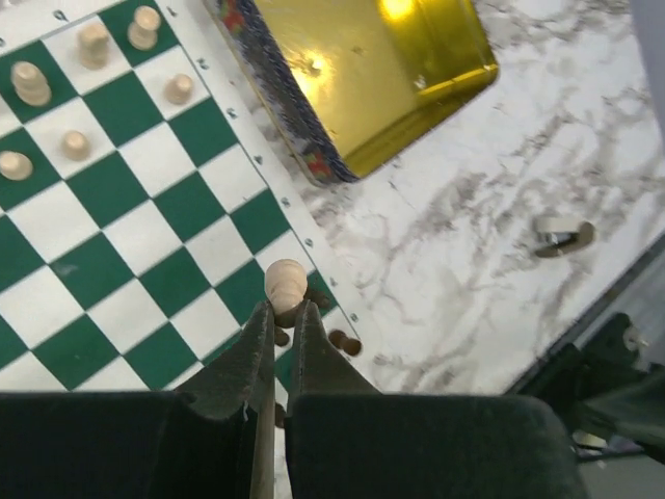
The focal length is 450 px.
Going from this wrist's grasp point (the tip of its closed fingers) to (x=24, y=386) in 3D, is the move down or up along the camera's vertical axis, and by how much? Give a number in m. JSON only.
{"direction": "down", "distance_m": 0.062}

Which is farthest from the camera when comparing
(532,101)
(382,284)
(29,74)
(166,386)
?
(532,101)

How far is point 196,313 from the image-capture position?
0.31 m

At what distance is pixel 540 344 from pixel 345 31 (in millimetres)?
372

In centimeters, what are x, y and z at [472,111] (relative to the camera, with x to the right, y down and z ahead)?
(13.0, -12.8, 42.7)

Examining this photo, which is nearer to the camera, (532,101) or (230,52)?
(230,52)

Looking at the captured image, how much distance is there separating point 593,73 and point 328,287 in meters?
0.40

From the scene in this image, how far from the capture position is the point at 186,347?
30.7 centimetres

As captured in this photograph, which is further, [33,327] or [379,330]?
[379,330]

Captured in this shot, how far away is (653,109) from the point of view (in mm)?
572

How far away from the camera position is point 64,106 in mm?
265

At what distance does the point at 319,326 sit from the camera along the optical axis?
11.7cm

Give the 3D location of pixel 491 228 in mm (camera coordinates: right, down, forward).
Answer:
(155, -21, 446)

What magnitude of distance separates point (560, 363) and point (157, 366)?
42.1cm

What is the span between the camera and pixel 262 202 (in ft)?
1.08

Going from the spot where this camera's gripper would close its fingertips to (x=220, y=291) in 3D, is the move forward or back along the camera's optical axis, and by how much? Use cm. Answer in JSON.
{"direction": "forward", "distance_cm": 16.9}

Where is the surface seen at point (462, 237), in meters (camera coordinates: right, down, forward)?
(0.122, -0.011, 0.429)

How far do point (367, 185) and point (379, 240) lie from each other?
0.05m

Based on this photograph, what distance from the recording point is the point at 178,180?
0.30 meters

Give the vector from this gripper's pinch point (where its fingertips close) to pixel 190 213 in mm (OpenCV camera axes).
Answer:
(-83, -45, 156)

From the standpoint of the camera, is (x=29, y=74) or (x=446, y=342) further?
(x=446, y=342)

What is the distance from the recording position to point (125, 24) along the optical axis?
0.918ft

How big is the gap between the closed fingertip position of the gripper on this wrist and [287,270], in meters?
0.02

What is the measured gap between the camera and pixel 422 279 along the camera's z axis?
40.8cm

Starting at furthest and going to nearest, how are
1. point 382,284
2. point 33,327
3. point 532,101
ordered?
1. point 532,101
2. point 382,284
3. point 33,327

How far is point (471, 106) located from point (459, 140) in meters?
0.04
